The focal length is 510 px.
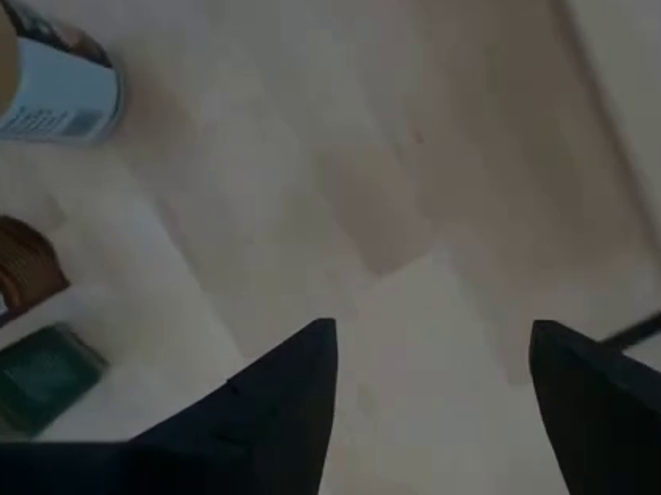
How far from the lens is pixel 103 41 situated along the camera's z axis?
27.3 centimetres

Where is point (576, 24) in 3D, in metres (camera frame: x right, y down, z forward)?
(0.130, -0.118, 0.258)

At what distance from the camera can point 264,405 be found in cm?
6.9

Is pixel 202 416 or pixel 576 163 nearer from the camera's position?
pixel 202 416

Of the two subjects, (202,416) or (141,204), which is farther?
(141,204)

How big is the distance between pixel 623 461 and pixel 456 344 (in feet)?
0.741

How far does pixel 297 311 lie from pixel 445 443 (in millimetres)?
120

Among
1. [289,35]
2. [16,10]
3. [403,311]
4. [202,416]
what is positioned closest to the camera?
[202,416]

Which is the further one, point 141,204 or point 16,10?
point 141,204

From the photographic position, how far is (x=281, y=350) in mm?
89

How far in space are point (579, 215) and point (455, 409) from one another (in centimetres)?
13.3

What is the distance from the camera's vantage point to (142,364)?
0.302 metres

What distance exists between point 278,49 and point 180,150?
0.074 m

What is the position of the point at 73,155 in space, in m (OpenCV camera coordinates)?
(-0.134, -0.048, 0.284)

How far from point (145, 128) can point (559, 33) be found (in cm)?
22.3

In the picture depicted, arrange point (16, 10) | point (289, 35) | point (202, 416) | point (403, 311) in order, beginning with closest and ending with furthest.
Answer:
1. point (202, 416)
2. point (16, 10)
3. point (289, 35)
4. point (403, 311)

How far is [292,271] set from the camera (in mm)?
288

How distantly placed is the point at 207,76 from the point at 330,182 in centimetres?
8.3

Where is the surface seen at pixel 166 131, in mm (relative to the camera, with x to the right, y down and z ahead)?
(-85, -61, 279)

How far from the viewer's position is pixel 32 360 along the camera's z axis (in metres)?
0.260

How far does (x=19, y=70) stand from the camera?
189mm

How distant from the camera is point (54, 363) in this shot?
0.890 ft

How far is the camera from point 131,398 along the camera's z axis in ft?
1.001
